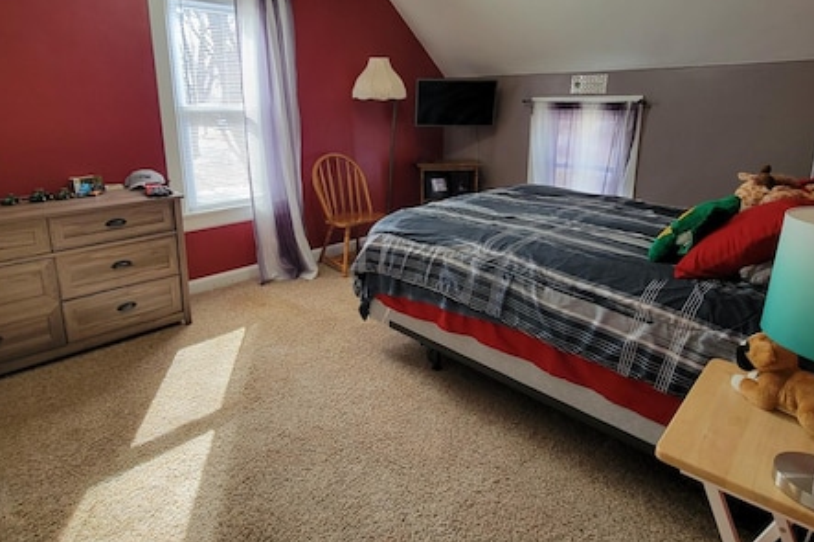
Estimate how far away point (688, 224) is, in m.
1.797
